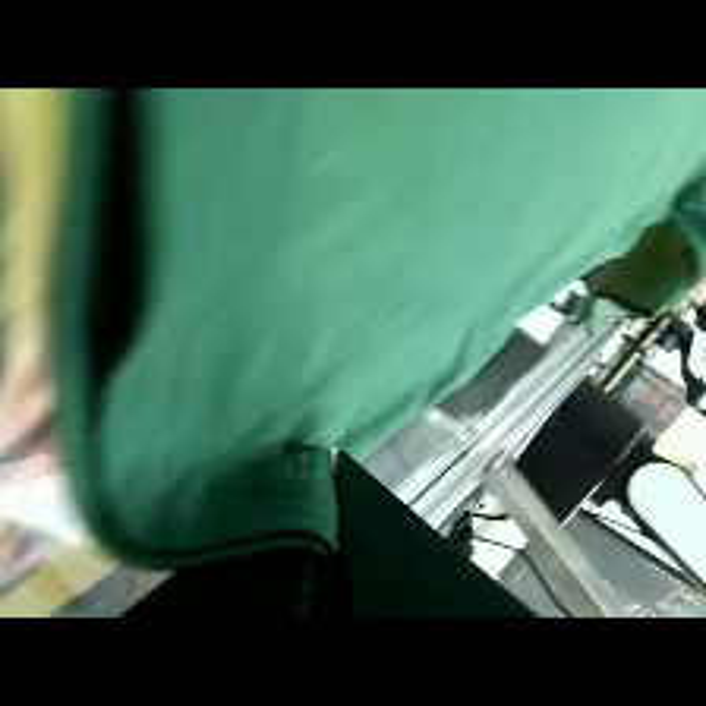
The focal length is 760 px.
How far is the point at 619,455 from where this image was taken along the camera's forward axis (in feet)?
2.149

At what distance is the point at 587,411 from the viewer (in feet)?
2.202

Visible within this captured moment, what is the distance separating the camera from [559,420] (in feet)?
2.222

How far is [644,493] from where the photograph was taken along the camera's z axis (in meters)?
0.659

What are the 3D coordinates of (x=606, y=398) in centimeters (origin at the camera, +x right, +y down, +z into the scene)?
(24.6, 3.0, 67.1)

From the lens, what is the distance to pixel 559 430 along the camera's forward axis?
0.679 m

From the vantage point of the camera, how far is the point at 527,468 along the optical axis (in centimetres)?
69.8

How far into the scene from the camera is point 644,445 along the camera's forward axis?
2.149 ft

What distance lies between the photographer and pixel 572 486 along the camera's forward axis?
68.1cm

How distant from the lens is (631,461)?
65.7 centimetres
